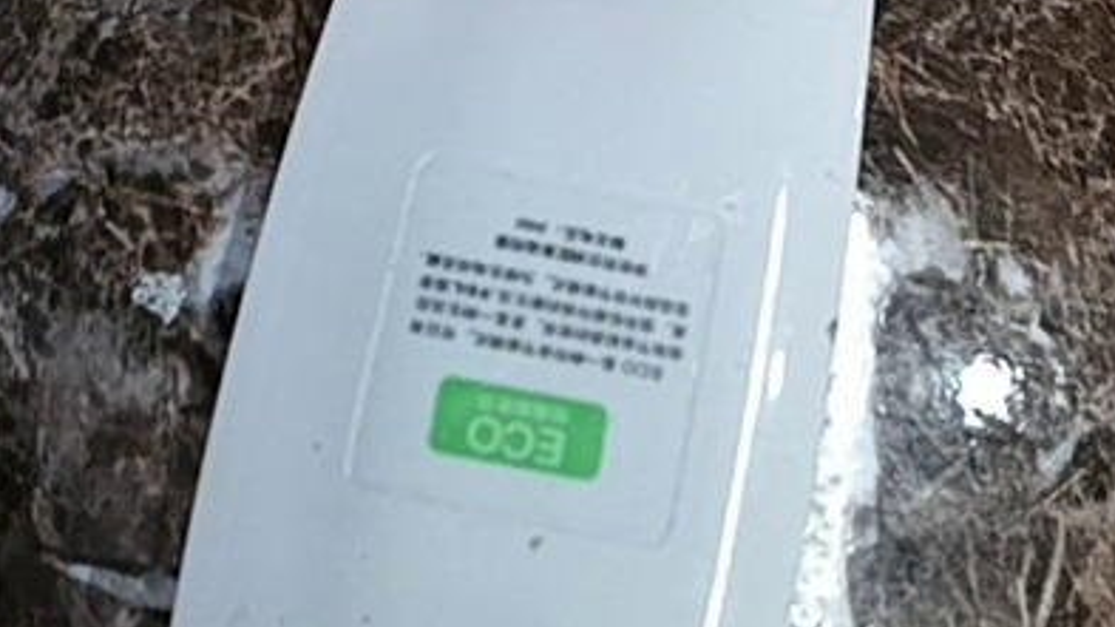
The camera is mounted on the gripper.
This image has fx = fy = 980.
Question: What size is the small green sticker along its longest edge?
Answer: 0.6 inches

